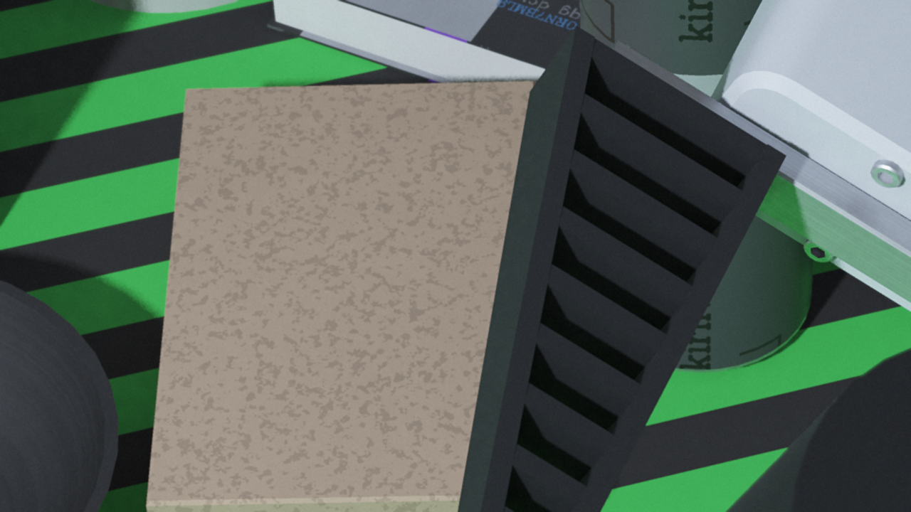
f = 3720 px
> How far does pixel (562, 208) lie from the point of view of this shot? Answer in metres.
0.54 m
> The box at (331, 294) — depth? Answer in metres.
0.85 m
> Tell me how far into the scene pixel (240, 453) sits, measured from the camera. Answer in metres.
0.82 m
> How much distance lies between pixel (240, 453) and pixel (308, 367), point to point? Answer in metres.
0.03 m
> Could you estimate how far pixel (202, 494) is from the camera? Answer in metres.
0.81 m
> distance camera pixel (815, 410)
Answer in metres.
0.86 m
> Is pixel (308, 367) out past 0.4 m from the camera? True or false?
true
